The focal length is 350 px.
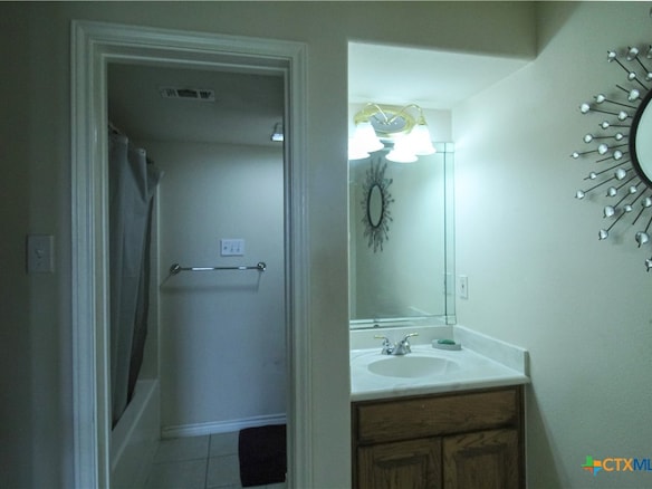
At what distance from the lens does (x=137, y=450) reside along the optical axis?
6.22ft

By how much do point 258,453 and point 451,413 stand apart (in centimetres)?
142

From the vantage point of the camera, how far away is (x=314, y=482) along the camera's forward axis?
1.21 m

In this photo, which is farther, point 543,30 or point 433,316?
point 433,316

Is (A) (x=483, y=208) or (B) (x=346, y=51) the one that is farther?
(A) (x=483, y=208)

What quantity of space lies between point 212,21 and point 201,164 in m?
1.38

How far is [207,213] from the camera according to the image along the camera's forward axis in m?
2.45

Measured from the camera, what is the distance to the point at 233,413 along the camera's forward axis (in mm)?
2556

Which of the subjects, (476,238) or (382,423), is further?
(476,238)

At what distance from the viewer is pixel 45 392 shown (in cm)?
109

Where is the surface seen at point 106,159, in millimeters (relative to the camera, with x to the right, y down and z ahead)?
(-734, -286, 1177)

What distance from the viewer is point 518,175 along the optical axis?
4.82 ft

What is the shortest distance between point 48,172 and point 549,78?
68.8 inches

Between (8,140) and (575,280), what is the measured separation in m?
1.89

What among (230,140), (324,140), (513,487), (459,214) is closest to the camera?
(324,140)

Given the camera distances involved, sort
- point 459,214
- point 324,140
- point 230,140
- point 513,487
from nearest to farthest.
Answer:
point 324,140 → point 513,487 → point 459,214 → point 230,140

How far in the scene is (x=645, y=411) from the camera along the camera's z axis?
3.42ft

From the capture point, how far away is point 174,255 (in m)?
2.40

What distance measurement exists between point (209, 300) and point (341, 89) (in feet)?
5.84

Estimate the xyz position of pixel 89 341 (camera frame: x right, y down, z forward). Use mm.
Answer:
(-734, 300, 1093)

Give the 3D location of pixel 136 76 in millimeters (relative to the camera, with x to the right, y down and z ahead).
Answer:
(-796, -706, 1481)

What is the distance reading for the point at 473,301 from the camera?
5.85ft

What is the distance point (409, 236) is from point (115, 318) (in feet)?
5.06
